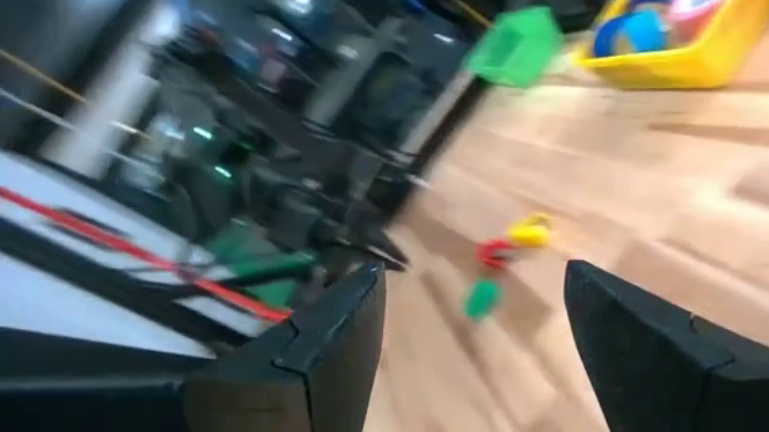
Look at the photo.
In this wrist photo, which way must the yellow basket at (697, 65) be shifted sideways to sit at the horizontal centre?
left
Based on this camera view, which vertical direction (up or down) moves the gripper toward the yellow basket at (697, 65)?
up
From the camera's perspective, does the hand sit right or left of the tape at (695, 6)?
left
